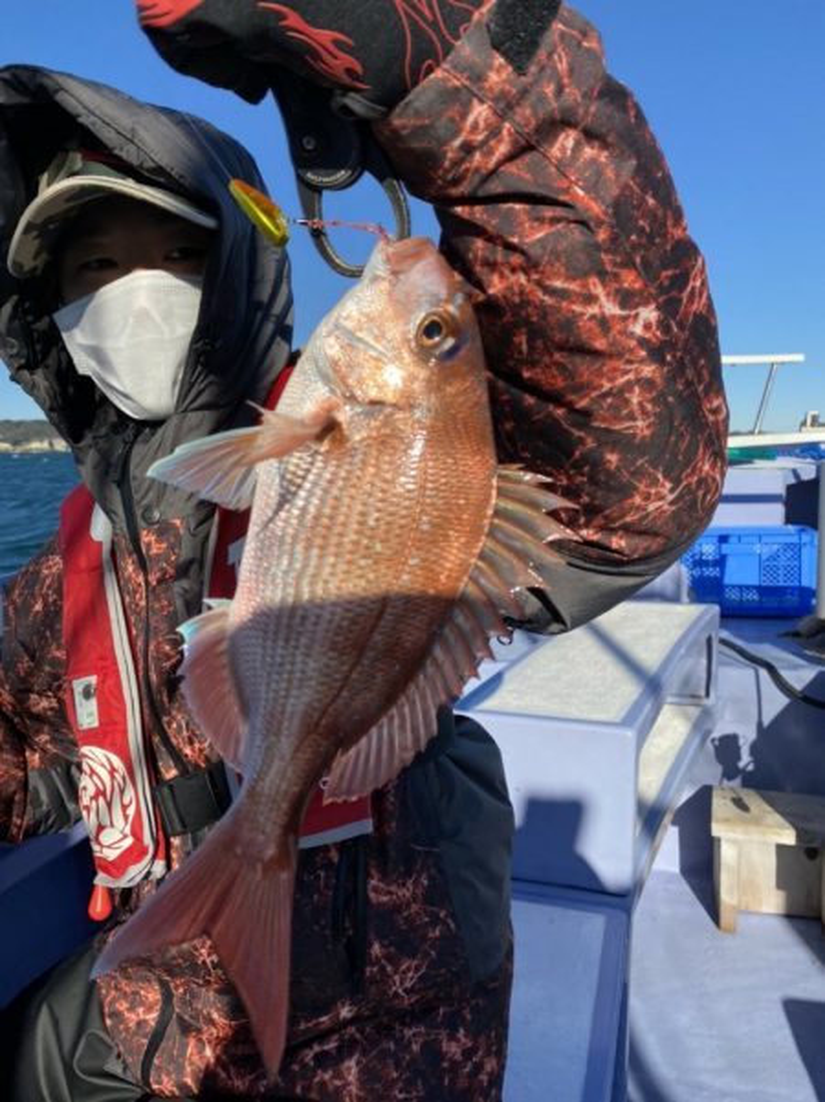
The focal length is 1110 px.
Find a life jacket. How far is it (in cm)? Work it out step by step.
Position in the image: (121, 699)
Endpoints: (85, 486), (165, 868)
Apparent span = √((165 − 85)² + (868 − 486)²) = 390 px
True span ≈ 32.4 cm
Distance = focal length × true span / apparent span = 1110 × 32.4 / 390 = 92.2 cm
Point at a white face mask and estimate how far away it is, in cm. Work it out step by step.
Position in the image: (134, 340)
Endpoints: (123, 411), (147, 272)
Apparent span = √((147 − 123)² + (411 − 272)²) = 141 px
True span ≈ 11.5 cm
Distance = focal length × true span / apparent span = 1110 × 11.5 / 141 = 90.5 cm
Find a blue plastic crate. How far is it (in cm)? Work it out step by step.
Position in the image: (754, 571)
Endpoints: (682, 563), (814, 573)
Apparent span = √((814 − 682)² + (573 − 563)²) = 132 px
True span ≈ 38.1 cm
Distance = focal length × true span / apparent span = 1110 × 38.1 / 132 = 320.4 cm
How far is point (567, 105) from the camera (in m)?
0.692
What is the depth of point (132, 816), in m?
0.906
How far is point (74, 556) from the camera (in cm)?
96.5
